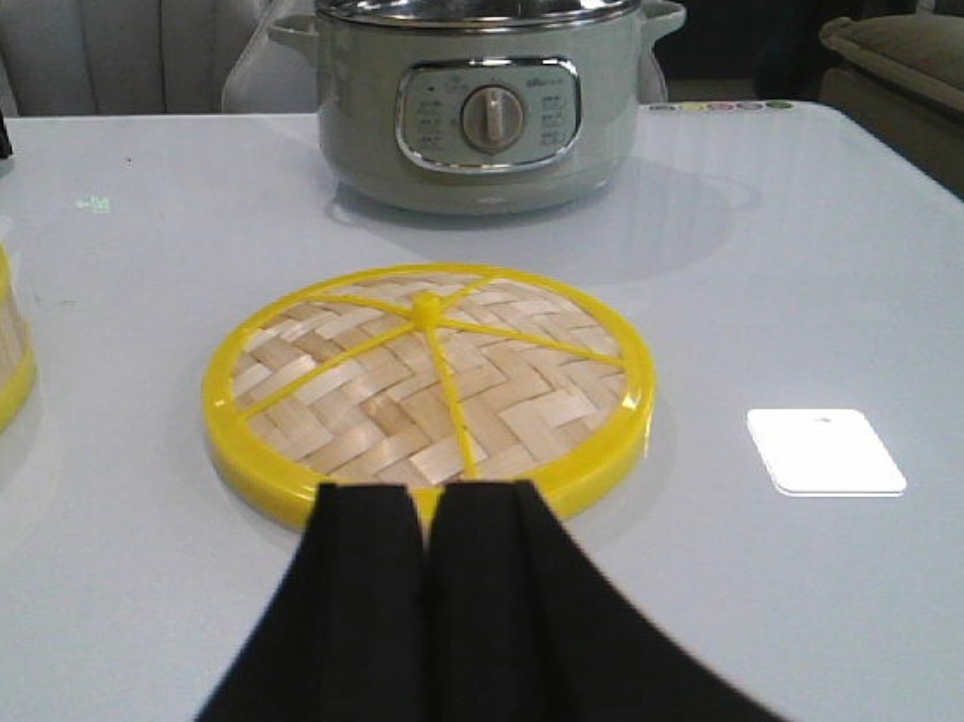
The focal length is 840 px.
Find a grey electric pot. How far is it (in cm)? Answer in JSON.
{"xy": [478, 66], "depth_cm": 53.5}
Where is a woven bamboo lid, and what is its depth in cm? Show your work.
Pixel: (425, 379)
Endpoints: (203, 399), (651, 387)
Apparent span = √((651 − 203)² + (399 − 387)²) = 448 px
Physical span ≈ 21.2 cm
Distance = focal length × physical span ÷ apparent span = 840 × 21.2 ÷ 448 = 39.8 cm
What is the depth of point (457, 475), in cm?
34.3
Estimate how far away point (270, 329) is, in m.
0.448
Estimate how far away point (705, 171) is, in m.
0.698
